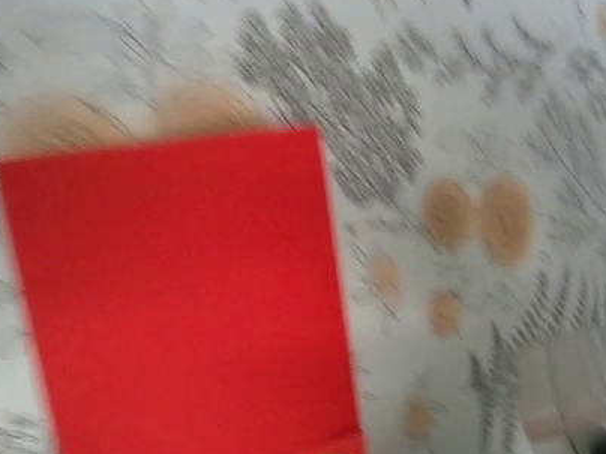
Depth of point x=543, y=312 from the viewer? 28.1 cm.
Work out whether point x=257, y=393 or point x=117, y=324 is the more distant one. Point x=257, y=393.
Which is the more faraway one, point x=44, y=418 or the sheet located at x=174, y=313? The sheet located at x=174, y=313.
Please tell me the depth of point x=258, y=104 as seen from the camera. 18.5 cm.
